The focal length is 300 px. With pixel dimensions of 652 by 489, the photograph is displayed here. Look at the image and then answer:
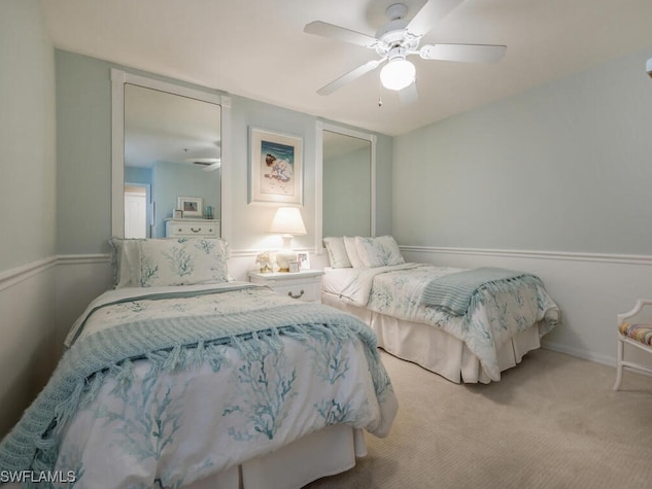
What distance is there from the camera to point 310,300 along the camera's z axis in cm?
296

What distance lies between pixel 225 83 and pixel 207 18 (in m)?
0.85

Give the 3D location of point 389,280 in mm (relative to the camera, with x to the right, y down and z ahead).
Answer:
(575, 325, 2718)

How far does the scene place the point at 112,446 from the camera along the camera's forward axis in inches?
32.5

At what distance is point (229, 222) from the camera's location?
2.94 metres

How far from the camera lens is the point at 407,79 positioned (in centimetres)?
186

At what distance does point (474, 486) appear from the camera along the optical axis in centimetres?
129

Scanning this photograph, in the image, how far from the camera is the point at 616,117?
2425 mm

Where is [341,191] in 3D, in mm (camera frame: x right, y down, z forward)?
(193, -653, 3756)

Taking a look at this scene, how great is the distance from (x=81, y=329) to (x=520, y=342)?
2990 millimetres

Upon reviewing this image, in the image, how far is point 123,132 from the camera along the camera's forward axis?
8.09ft

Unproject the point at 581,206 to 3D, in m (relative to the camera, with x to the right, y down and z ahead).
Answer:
(2.21, -0.33, 2.61)

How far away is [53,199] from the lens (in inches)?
84.9

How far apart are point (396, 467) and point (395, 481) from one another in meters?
0.08

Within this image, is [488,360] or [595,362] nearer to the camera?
[488,360]

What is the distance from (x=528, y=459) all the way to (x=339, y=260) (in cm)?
232

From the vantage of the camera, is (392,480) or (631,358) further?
(631,358)

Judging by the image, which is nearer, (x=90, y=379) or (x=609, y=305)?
(x=90, y=379)

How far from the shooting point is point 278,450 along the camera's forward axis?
1.19 metres

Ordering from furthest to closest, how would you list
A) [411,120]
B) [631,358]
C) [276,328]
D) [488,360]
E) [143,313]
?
[411,120]
[631,358]
[488,360]
[143,313]
[276,328]

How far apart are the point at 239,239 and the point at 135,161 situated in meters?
1.09

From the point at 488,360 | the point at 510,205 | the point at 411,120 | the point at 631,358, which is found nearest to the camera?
the point at 488,360

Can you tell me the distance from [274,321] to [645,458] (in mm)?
1897
